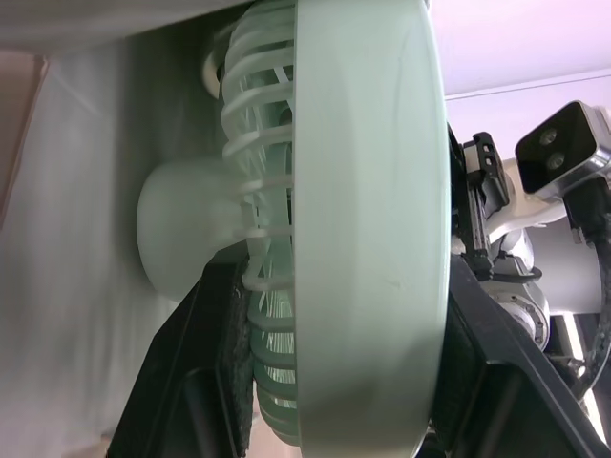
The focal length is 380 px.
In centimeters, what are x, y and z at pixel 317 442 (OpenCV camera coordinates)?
(0.2, 3.7, 6.6)

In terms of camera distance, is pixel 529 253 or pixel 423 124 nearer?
pixel 423 124

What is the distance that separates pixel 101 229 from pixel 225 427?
0.207 ft

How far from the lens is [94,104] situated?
9.2cm

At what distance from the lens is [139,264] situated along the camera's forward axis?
0.102m

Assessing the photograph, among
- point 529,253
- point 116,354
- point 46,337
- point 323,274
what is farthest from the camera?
point 529,253

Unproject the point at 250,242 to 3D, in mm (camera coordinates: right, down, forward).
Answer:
(-11, 2, 74)

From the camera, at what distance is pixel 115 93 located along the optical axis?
0.101 metres

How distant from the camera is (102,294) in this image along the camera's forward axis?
9.6 cm

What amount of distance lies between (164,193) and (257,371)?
0.058m

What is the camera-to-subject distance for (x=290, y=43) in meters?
0.065

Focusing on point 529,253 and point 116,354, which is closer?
point 116,354

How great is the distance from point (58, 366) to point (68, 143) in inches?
1.95

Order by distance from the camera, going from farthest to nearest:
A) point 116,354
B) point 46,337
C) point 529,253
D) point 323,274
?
point 529,253 → point 116,354 → point 46,337 → point 323,274

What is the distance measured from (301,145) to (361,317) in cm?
2.8

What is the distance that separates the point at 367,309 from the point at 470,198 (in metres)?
0.159

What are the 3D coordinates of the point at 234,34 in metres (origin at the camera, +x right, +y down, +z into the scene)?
(-0.013, -0.036, 0.069)

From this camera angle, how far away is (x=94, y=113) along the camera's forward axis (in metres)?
0.093

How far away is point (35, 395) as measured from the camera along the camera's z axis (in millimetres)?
75

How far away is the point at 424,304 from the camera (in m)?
0.057

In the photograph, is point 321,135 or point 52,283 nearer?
point 321,135

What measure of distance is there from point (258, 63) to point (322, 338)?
1.88 inches

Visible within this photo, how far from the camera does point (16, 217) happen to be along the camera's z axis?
7.2cm
